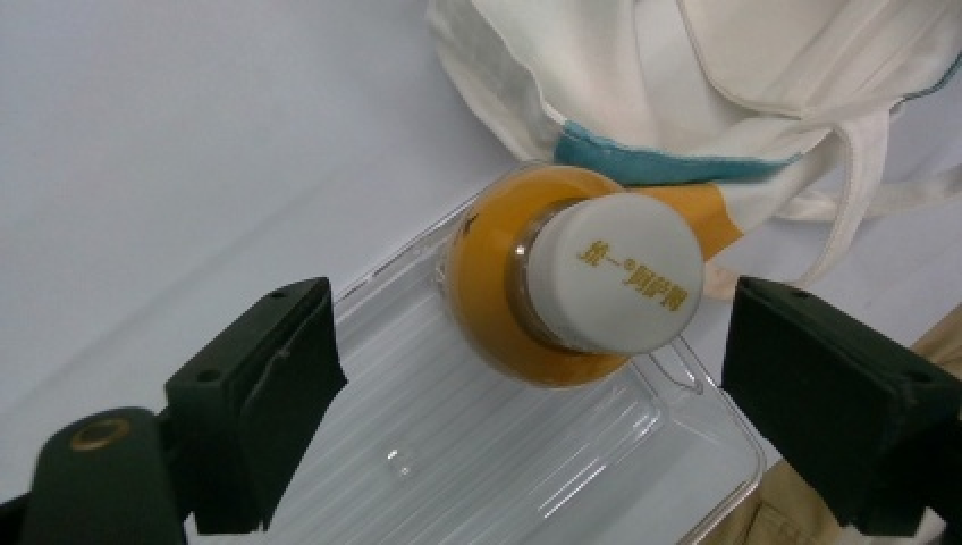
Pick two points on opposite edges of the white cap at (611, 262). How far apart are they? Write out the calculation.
Physical size ≈ 2.9 cm
Edge pixels: (611, 194), (611, 353)
Size in pixels = 353 - 194 = 159 px
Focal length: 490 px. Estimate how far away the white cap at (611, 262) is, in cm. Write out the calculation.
Distance = focal length × physical size / size in pixels = 490 × 2.9 / 159 = 8.9 cm
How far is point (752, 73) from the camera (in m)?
0.267
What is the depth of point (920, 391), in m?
0.061
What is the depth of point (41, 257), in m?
0.230
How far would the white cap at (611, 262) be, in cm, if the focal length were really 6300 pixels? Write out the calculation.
Distance = focal length × physical size / size in pixels = 6300 × 2.9 / 159 = 114.9 cm
